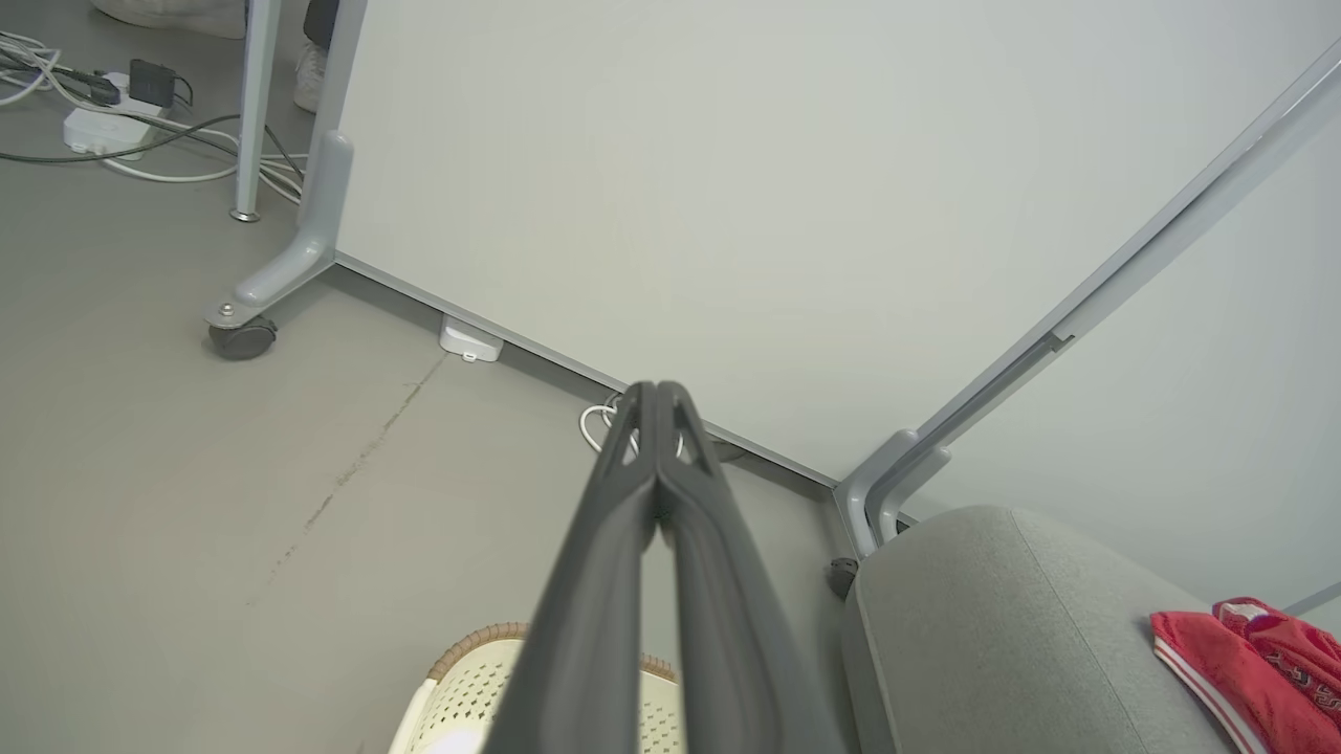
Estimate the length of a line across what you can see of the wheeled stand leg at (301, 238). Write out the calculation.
Real span ≈ 28.2 cm
Opposite edges: (224, 355), (351, 165)
Span in pixels = √((351 - 224)² + (355 - 165)²) = 229 px
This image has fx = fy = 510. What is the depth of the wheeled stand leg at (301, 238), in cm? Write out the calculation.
Depth = focal length × real span / span in pixels = 510 × 28.2 / 229 = 62.8 cm
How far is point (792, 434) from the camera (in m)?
0.884
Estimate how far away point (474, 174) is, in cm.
65.3
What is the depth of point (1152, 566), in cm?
105.0
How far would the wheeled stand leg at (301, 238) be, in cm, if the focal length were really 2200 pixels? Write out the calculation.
Depth = focal length × real span / span in pixels = 2200 × 28.2 / 229 = 270.9 cm
